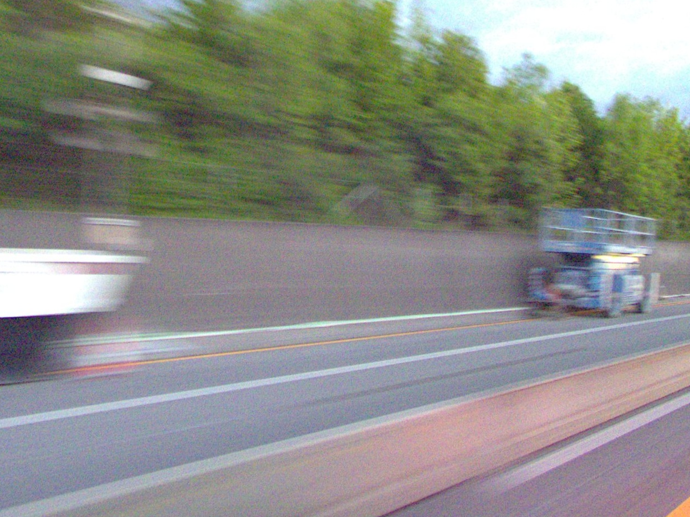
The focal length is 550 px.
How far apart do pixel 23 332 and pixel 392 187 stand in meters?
15.9

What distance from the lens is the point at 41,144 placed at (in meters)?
10.5

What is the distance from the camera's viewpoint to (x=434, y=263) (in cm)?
1567

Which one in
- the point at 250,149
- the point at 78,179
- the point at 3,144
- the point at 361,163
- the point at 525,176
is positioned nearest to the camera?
the point at 3,144

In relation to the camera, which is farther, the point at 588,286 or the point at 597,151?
the point at 597,151

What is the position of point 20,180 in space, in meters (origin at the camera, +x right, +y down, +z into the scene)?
(-6.61, -1.54, 10.89)

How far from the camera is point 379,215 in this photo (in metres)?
17.7

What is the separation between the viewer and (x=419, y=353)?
9.29m

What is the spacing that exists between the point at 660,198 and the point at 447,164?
2368 cm

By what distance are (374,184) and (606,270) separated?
720cm

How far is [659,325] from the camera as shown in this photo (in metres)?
14.6

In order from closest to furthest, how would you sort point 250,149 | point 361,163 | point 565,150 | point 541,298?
point 250,149
point 541,298
point 361,163
point 565,150

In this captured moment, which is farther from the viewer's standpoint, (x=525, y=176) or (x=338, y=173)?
(x=525, y=176)

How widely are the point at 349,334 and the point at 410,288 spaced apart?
3.95 m

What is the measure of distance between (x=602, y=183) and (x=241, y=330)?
26.3 metres

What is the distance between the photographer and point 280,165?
15453 millimetres

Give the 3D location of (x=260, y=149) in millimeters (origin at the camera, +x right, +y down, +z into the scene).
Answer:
(-2299, -2842, 14751)

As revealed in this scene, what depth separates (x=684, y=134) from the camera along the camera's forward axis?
145 feet

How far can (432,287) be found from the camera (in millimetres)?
15369

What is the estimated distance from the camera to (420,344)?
10.3m

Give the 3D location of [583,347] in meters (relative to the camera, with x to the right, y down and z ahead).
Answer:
(4.39, 1.58, 10.39)

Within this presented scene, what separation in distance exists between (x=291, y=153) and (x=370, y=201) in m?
4.97

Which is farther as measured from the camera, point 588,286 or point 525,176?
point 525,176
